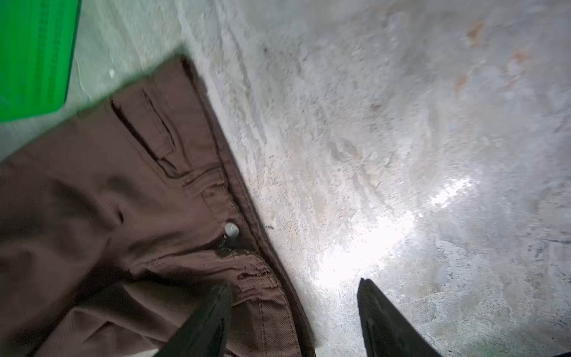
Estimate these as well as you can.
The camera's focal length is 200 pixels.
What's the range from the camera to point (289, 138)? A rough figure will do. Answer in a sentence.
Looking through the camera, point (289, 138) is about 17 centimeters away.
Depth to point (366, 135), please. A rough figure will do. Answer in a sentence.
Along the camera's viewing axis, point (366, 135) is 15 centimeters out.
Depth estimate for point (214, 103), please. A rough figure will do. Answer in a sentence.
From the lens, point (214, 103) is about 19 centimeters away.
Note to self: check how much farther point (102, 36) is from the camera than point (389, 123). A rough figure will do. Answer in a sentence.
The offset in depth of point (102, 36) relative to point (389, 123) is 7 centimeters.
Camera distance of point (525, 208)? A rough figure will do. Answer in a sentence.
Seen from the camera, point (525, 208) lies at a depth of 13 centimeters.
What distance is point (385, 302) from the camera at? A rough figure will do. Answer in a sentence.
Point (385, 302) appears at a camera distance of 7 centimeters.
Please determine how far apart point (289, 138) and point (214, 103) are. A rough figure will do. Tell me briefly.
Straight-line distance, point (289, 138) to point (214, 103): 8 centimeters.
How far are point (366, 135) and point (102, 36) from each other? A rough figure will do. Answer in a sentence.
Point (102, 36) lies at a distance from point (366, 135) of about 29 centimeters.
